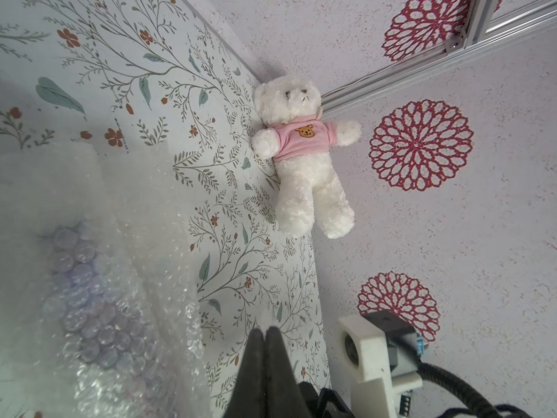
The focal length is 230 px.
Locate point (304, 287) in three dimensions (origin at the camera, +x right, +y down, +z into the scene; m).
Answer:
(0.054, 0.160, 0.510)

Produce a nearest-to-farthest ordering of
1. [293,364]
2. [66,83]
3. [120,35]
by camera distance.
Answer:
[66,83] → [120,35] → [293,364]

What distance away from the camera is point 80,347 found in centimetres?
12.3

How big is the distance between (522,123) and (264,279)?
601mm

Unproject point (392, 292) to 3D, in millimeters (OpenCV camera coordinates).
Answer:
(279, 192, 590)

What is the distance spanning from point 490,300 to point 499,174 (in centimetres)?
24.7

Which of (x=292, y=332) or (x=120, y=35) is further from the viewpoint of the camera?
(x=292, y=332)

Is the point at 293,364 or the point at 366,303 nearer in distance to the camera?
the point at 293,364

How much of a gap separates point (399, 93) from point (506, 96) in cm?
20.6

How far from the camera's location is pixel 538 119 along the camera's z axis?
1.615ft

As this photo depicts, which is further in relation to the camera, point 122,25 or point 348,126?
point 348,126

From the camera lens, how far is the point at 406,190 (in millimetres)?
593

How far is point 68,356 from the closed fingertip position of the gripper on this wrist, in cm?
11.4

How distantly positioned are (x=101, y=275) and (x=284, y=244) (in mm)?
343

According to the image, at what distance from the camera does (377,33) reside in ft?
1.611

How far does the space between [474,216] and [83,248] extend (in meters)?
0.671

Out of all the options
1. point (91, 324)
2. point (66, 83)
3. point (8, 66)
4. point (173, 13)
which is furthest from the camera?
point (173, 13)

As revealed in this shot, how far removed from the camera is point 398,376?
0.503ft

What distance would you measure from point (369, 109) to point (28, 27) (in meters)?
0.660

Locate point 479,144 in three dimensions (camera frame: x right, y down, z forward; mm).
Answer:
(440, -133, 533)

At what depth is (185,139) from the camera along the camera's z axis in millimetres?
281

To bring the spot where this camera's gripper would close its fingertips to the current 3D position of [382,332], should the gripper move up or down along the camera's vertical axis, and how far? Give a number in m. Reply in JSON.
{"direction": "down", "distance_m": 0.027}

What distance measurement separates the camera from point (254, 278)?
358 millimetres

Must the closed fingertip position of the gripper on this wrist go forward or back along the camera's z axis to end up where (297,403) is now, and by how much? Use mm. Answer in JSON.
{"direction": "back", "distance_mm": 36}

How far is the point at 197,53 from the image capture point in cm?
33.3

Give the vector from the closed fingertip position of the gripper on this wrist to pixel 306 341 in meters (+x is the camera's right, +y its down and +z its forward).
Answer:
(0.061, 0.203, 0.385)

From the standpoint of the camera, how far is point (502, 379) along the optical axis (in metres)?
0.491
